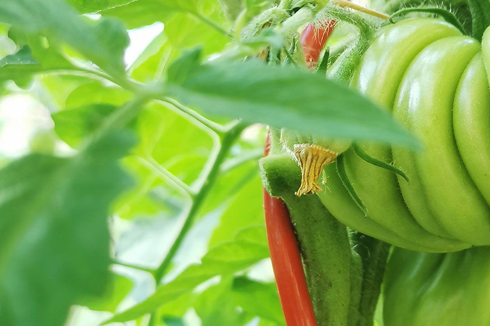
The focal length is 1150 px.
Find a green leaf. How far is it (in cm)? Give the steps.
Position in the image: (288, 101)
Edge pixels: (166, 86), (416, 141)
Size in pixels = √((416 − 166)² + (141 − 86)²) = 256 px
Actual size ≈ 4.6 cm
Depth = focal length × actual size / size in pixels = 1150 × 4.6 / 256 = 20.7 cm
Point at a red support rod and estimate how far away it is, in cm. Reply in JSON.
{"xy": [291, 251], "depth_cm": 30.5}
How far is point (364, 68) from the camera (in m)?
0.289
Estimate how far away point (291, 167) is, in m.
0.284
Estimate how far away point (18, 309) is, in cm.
18.7
